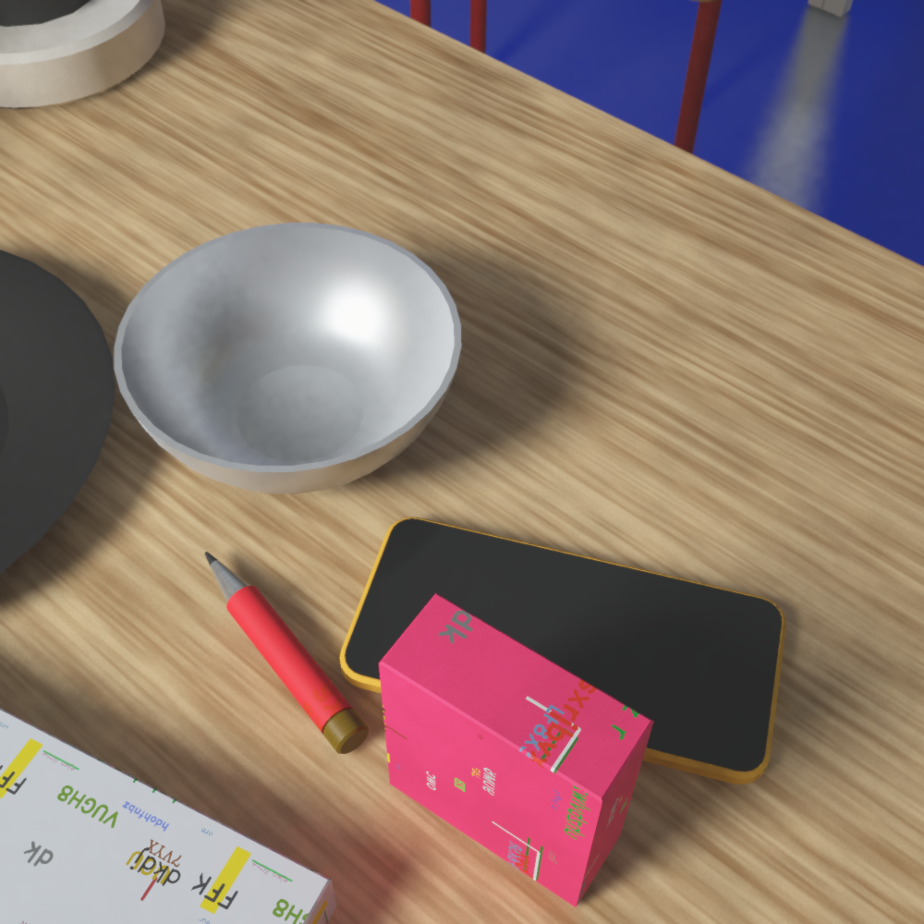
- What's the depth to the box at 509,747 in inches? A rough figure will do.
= 14
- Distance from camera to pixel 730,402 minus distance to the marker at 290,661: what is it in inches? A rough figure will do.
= 4
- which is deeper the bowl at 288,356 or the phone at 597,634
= bowl
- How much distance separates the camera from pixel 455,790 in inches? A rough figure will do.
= 15
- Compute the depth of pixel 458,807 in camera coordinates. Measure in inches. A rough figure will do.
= 16
